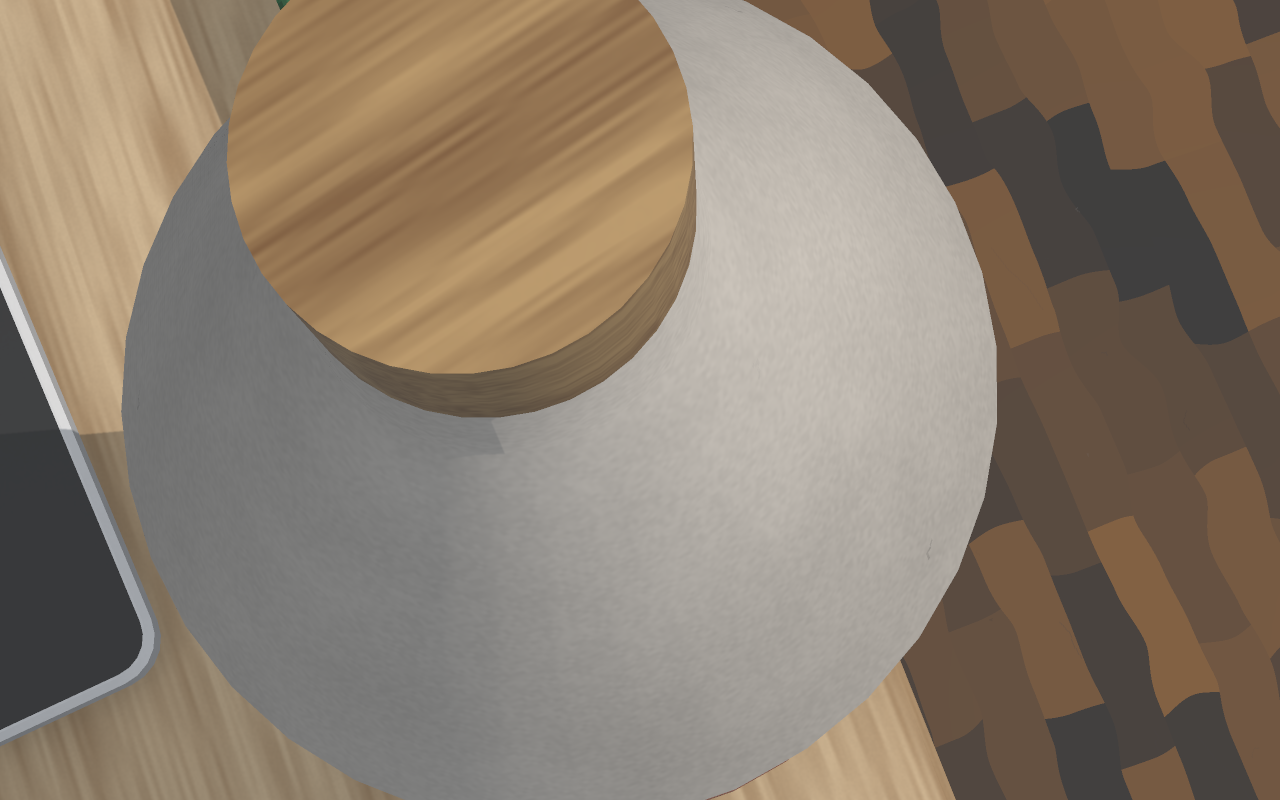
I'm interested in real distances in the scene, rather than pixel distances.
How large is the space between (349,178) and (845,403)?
6.0 centimetres

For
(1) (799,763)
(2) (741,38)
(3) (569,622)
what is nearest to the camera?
(3) (569,622)

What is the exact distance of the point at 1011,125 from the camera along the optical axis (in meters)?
1.203

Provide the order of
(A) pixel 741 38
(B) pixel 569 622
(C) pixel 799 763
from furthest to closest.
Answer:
(C) pixel 799 763 → (A) pixel 741 38 → (B) pixel 569 622

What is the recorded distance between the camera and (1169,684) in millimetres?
1143

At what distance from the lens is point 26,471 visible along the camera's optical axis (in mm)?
444

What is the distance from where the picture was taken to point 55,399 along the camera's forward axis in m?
0.447

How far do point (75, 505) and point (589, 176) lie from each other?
12.94 inches

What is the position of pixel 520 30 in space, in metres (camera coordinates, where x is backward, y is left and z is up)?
(-0.138, 0.008, 0.024)

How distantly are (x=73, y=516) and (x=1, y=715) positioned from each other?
0.140ft

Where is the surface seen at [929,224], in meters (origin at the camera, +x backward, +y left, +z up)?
(-0.205, -0.028, 0.017)

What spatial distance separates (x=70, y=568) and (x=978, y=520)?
785 millimetres

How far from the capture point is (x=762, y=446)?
0.173 m

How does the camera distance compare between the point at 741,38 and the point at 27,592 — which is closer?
the point at 741,38

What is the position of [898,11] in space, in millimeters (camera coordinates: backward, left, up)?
(-1218, -148, 222)

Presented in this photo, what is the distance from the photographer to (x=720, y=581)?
18.0cm

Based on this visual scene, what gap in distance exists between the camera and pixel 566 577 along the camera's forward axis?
0.172 m

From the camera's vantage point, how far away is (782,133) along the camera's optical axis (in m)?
0.183

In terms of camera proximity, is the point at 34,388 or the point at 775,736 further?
the point at 34,388

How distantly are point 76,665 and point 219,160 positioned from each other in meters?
0.254

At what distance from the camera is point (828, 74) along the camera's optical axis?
0.210 metres

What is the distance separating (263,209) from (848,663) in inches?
3.39

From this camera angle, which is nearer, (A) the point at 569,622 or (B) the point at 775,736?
(A) the point at 569,622
